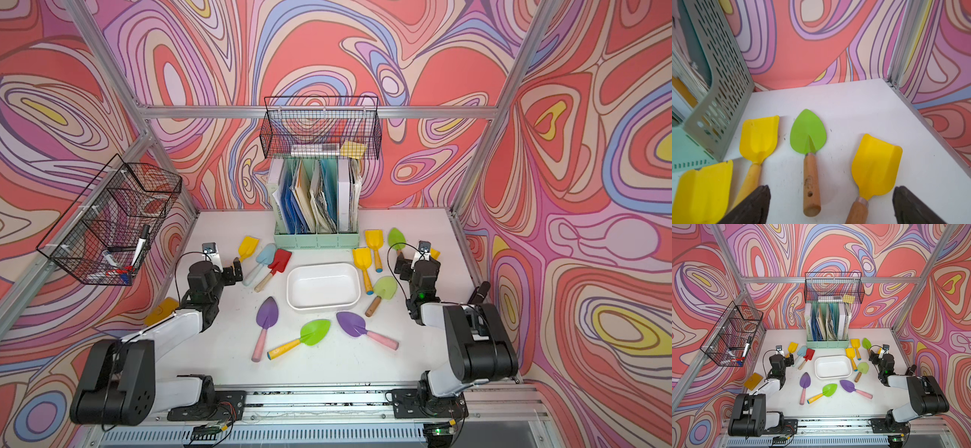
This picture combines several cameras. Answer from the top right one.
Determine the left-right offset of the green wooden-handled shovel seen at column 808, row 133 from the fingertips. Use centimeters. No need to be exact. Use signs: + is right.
-6
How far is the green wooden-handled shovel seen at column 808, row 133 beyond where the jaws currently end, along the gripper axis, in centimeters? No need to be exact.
17
